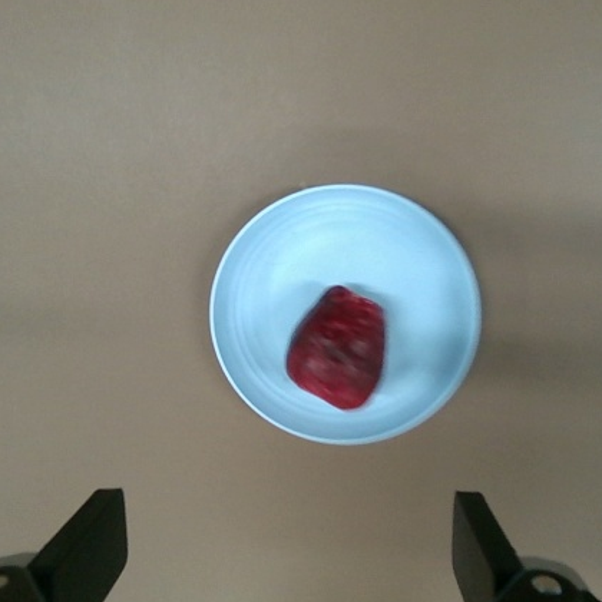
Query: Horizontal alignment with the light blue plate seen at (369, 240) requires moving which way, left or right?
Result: right
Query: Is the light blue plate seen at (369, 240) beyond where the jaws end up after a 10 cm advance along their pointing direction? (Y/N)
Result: Y
